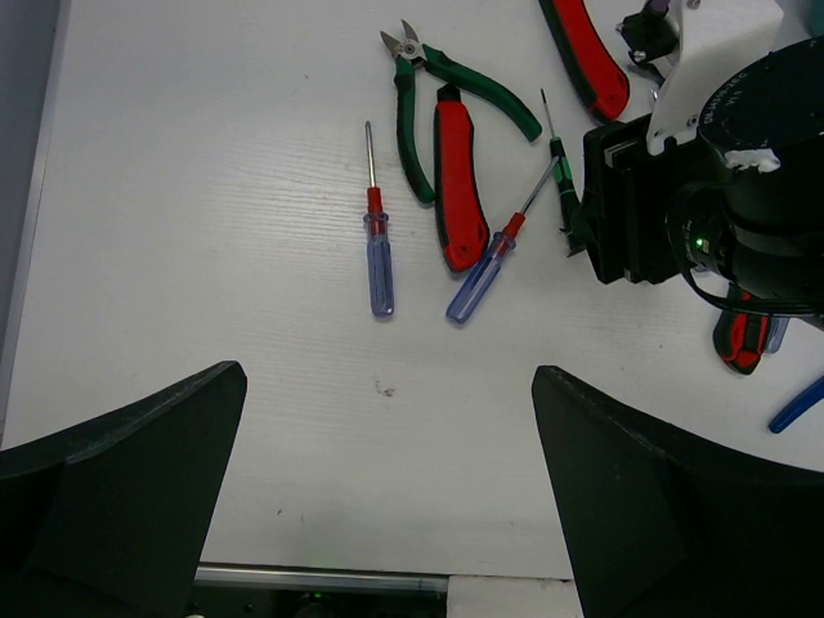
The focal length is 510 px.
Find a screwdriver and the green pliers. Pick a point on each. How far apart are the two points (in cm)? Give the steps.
Screwdriver: pixel (484, 271), depth ≈ 39.7 cm
Green pliers: pixel (413, 54), depth ≈ 40.7 cm
Gap across the image ≈ 18.6 cm
Depth gap = 40.7 − 39.7 = 1.0 cm
Straight-line distance = √(gap across the image² + depth gap²) = √(18.6² + 1.0²) = 18.6 cm
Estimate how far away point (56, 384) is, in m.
0.372
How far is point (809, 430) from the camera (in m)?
0.423
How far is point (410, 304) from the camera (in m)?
0.401
